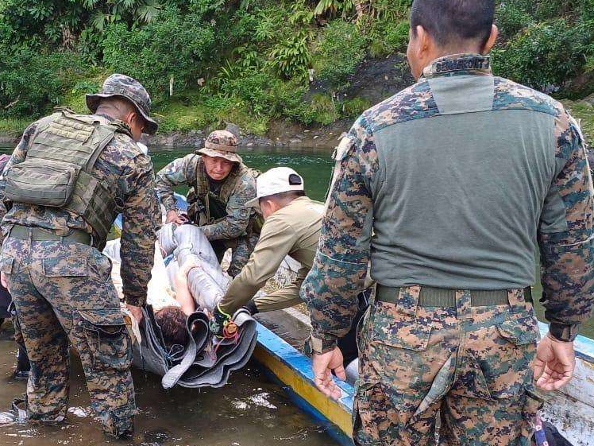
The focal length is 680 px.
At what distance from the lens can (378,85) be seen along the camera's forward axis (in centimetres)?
2118

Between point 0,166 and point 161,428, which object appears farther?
point 0,166

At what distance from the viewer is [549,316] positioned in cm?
214

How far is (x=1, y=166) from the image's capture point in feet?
15.2

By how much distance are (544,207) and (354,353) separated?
2394 millimetres

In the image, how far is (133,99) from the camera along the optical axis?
3.56m

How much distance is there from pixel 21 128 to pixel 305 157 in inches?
423

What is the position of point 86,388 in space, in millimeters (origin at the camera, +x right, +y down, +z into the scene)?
(-1321, 1035, 4148)

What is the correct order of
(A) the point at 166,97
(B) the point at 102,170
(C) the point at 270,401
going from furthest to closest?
(A) the point at 166,97
(C) the point at 270,401
(B) the point at 102,170

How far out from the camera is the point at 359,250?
2039 millimetres

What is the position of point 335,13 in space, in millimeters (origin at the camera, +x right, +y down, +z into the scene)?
(1267, -6960, 22947)

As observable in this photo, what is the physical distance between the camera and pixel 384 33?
21.8 m

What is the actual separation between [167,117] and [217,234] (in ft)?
56.2

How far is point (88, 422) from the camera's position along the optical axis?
3676mm

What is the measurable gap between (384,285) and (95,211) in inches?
71.1

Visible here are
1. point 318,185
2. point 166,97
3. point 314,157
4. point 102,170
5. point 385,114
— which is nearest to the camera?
point 385,114

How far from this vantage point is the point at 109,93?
3.51 m

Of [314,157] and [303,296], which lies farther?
[314,157]

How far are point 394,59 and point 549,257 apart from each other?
20.0 meters

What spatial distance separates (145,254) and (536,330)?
2104 mm

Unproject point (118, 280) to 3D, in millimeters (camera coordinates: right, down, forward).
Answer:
(-1305, 418, 4882)

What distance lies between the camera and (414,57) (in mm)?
2081

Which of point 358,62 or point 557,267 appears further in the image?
point 358,62
